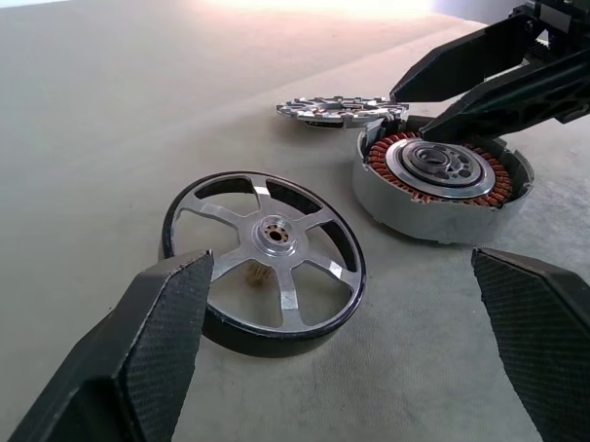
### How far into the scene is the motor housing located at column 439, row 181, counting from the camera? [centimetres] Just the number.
19

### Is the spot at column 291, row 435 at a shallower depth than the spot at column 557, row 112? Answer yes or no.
Yes

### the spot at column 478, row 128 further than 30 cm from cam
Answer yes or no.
No

